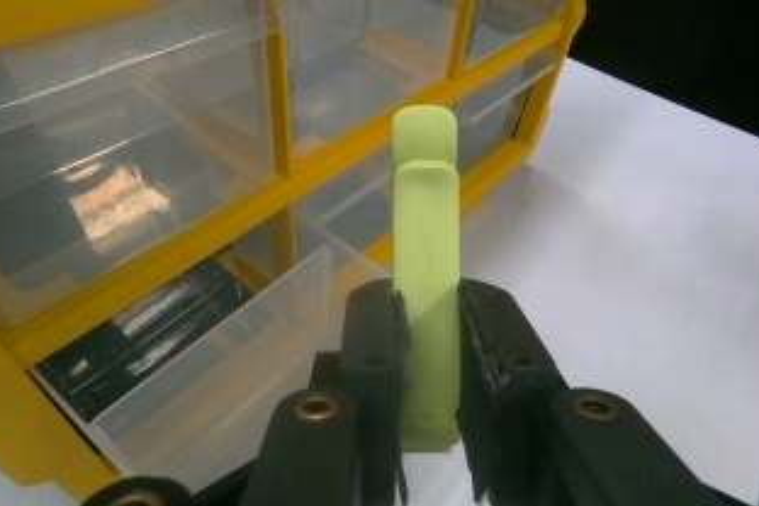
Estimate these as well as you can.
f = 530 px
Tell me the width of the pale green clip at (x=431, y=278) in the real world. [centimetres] 1.1cm
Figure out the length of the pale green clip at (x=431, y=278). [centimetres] 5.8cm
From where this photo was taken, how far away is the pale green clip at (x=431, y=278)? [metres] 0.090m
